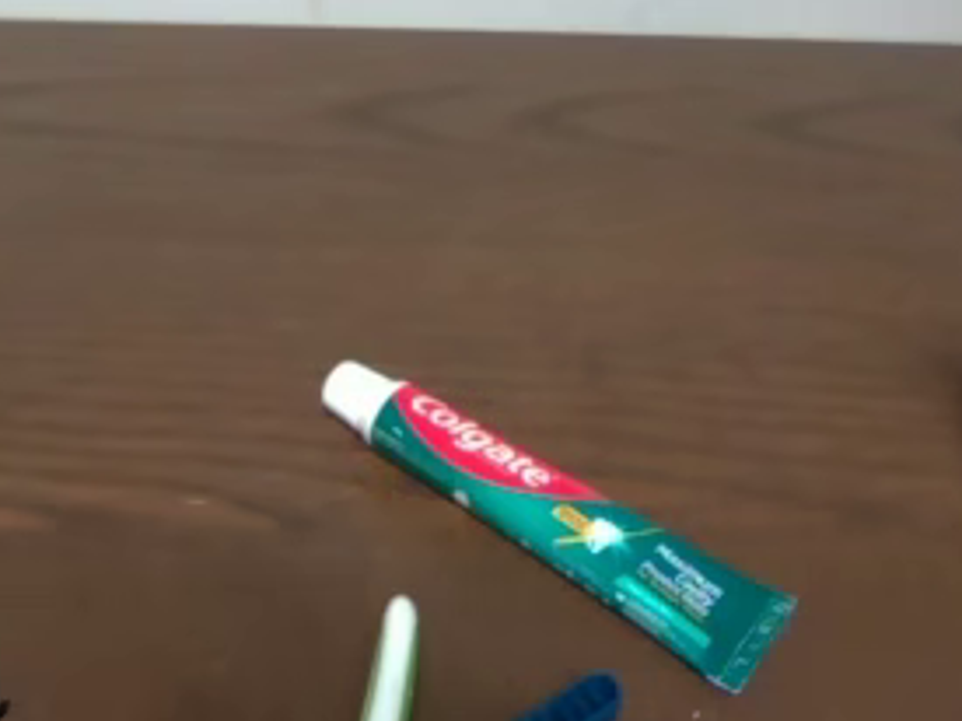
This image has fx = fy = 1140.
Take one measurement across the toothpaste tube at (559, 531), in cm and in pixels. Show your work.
True size ≈ 14.2 cm
Edges: (323, 400), (763, 645)
Apparent size = √((763 − 323)² + (645 − 400)²) = 504 px
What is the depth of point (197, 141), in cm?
49.4
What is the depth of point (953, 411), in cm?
36.7
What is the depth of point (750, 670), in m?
0.274
